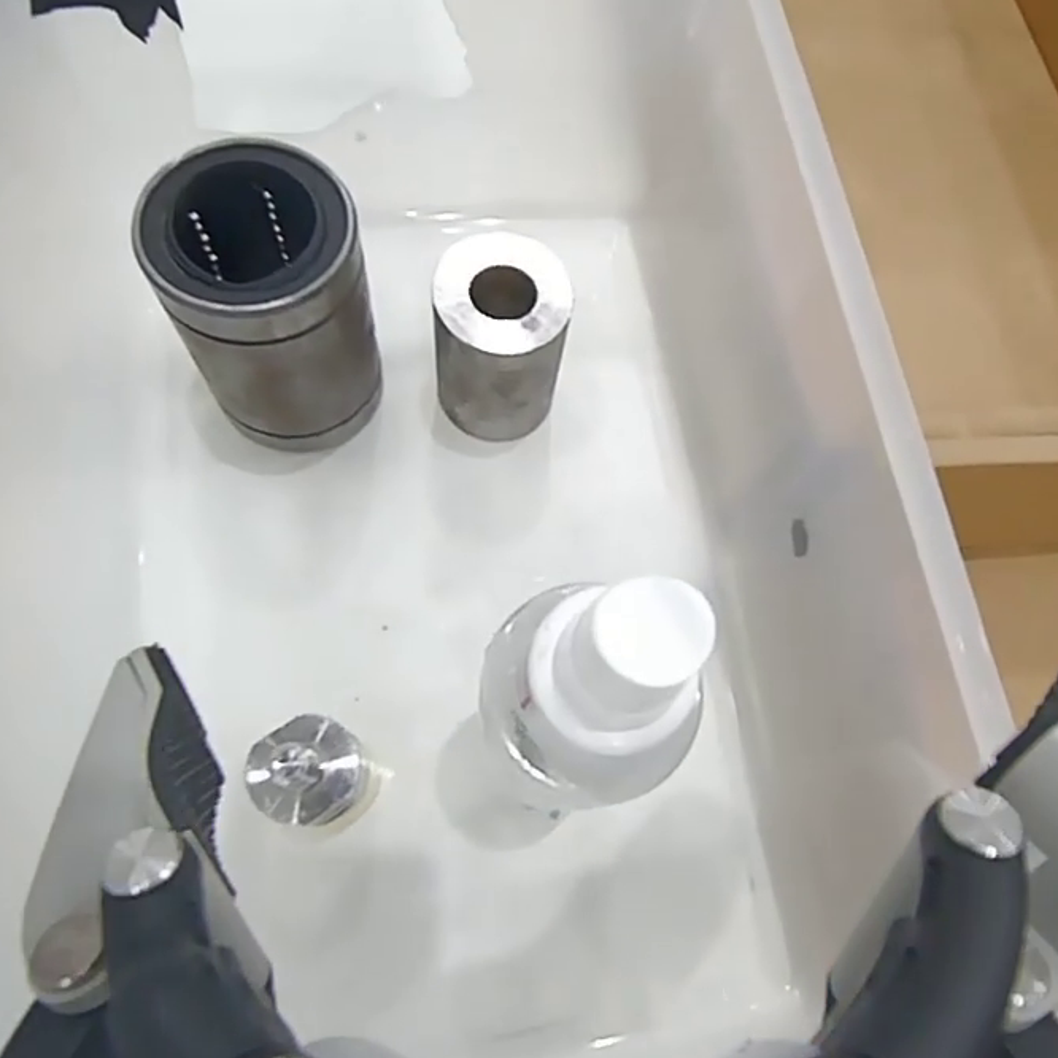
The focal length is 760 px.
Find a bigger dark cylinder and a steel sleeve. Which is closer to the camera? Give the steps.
Bigger dark cylinder: pixel (254, 297), depth ~ 17.0 cm
Steel sleeve: pixel (507, 339), depth ~ 20.0 cm
Comparison: 17.0 < 20.0
Closer: bigger dark cylinder
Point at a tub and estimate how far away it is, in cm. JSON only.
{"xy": [860, 315], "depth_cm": 16.1}
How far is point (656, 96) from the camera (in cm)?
23.0
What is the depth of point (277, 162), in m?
0.181
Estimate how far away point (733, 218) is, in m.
0.207
